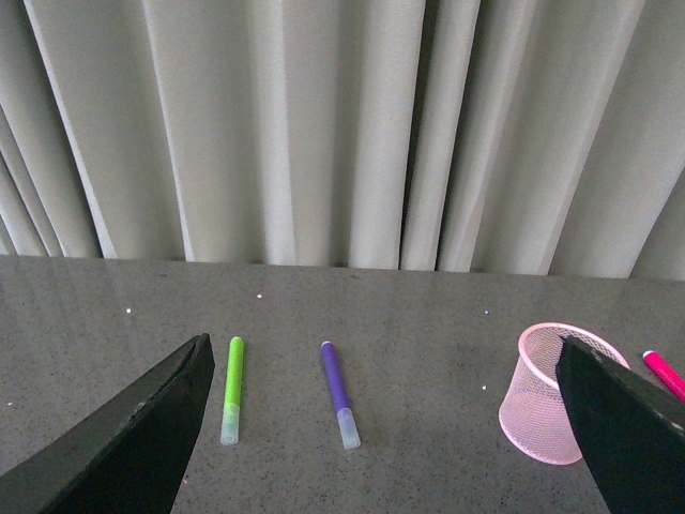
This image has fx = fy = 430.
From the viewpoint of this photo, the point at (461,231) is 63 cm away.
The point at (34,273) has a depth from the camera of 62 cm.
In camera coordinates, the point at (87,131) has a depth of 54 cm.
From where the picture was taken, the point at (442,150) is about 56 cm away.
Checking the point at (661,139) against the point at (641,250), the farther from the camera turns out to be the point at (641,250).
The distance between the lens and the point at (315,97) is 54 cm.
